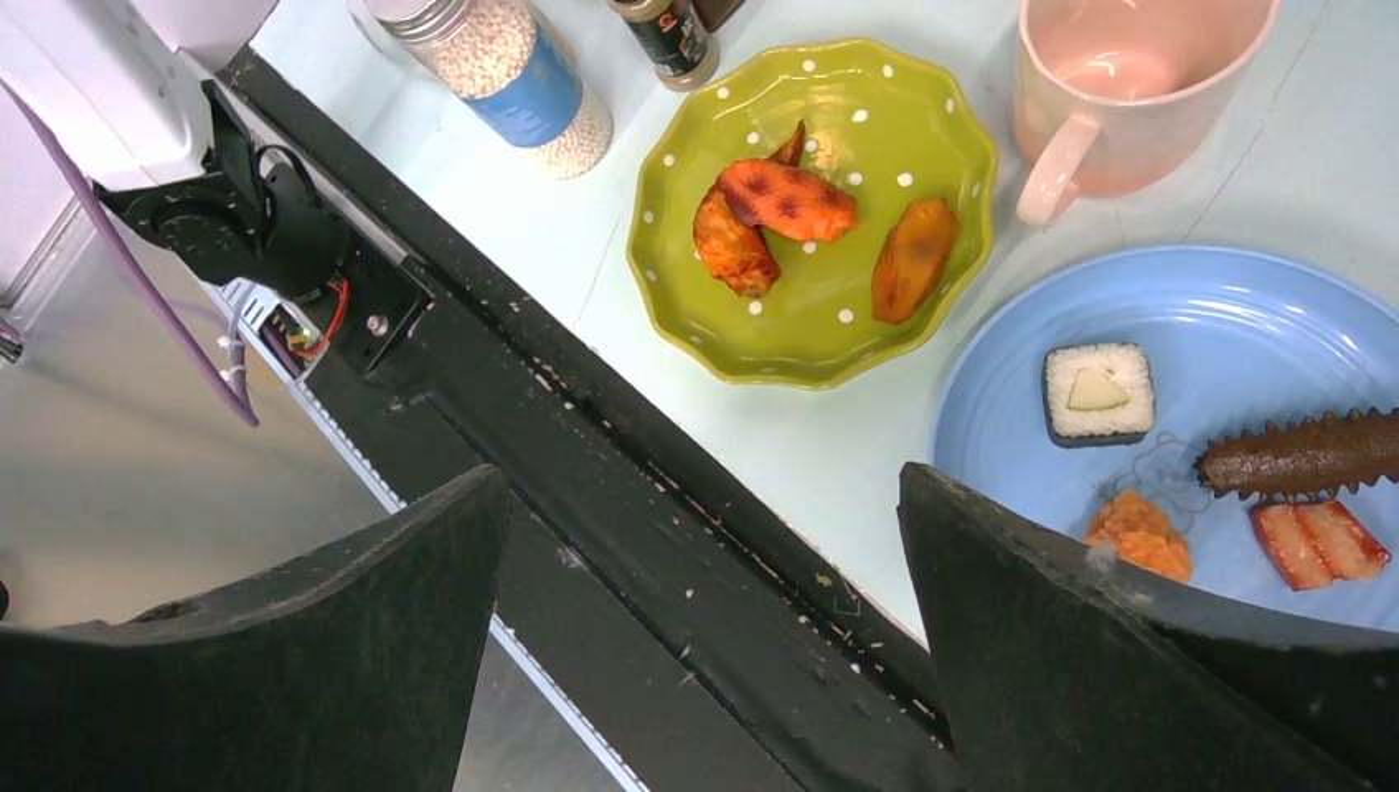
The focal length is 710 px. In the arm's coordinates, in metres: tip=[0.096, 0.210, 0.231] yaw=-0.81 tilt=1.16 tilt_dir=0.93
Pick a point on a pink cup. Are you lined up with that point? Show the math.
Pink cup: pixel (1129, 65)
Where the gripper would land if lowered vertically: (870, 534)
Error right in the picture ≈ 0.140 m
Error up in the picture ≈ 0.219 m
Picture right, in the arm's axes = (cos(yaw), sin(yaw)) = (cos(-0.81), sin(-0.81)) = (0.689, -0.724)
Picture up, in the arm's axes = (-sin(yaw), cos(yaw)) = (0.724, 0.689)
Move = error right * picture right + error up * picture up = 0.140 * (0.689, -0.724) + 0.219 * (0.724, 0.689) = (0.255, 0.050) m
New position = tip + move = (0.096, 0.210) + (0.255, 0.050) = (0.351, 0.260) m
Length of the move = sqrt(0.255^2 + 0.050^2) = 0.260 m
Lined up (within 0.02 m)? 0.260 >= 0.02, so no
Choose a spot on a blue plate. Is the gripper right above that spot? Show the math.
Blue plate: pixel (1269, 342)
Where the gripper would land if lowered vertically: (870, 534)
Error right in the picture ≈ 0.174 m
Error up in the picture ≈ 0.075 m
Picture right, in the arm's axes = (cos(yaw), sin(yaw)) = (cos(-0.81), sin(-0.81)) = (0.689, -0.724)
Picture up, in the arm's axes = (-sin(yaw), cos(yaw)) = (0.724, 0.689)
Move = error right * picture right + error up * picture up = 0.174 * (0.689, -0.724) + 0.075 * (0.724, 0.689) = (0.174, -0.074) m
New position = tip + move = (0.096, 0.210) + (0.174, -0.074) = (0.270, 0.136) m
Length of the move = sqrt(0.174^2 + (-0.074)^2) = 0.189 m
Lined up (within 0.02 m)? 0.189 >= 0.02, so no
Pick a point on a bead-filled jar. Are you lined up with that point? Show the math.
Bead-filled jar: pixel (482, 42)
Where the gripper would land if lowered vertically: (870, 534)
Error right in the picture ≈ -0.152 m
Error up in the picture ≈ 0.232 m
Picture right, in the arm's axes = (cos(yaw), sin(yaw)) = (cos(-0.81), sin(-0.81)) = (0.689, -0.724)
Picture up, in the arm's axes = (-sin(yaw), cos(yaw)) = (0.724, 0.689)
Move = error right * picture right + error up * picture up = -0.152 * (0.689, -0.724) + 0.232 * (0.724, 0.689) = (0.063, 0.270) m
New position = tip + move = (0.096, 0.210) + (0.063, 0.270) = (0.159, 0.480) m
Length of the move = sqrt(0.063^2 + 0.270^2) = 0.277 m
Lined up (within 0.02 m)? 0.277 >= 0.02, so no
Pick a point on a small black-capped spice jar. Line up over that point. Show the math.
Small black-capped spice jar: pixel (662, 42)
Where the gripper would land if lowered vertically: (870, 534)
Error right in the picture ≈ -0.089 m
Error up in the picture ≈ 0.269 m
Picture right, in the arm's axes = (cos(yaw), sin(yaw)) = (cos(-0.81), sin(-0.81)) = (0.689, -0.724)
Picture up, in the arm's axes = (-sin(yaw), cos(yaw)) = (0.724, 0.689)
Move = error right * picture right + error up * picture up = -0.089 * (0.689, -0.724) + 0.269 * (0.724, 0.689) = (0.133, 0.250) m
New position = tip + move = (0.096, 0.210) + (0.133, 0.250) = (0.229, 0.460) m
Length of the move = sqrt(0.133^2 + 0.250^2) = 0.283 m
Lined up already (within 0.02 m)? 0.283 >= 0.02, so no
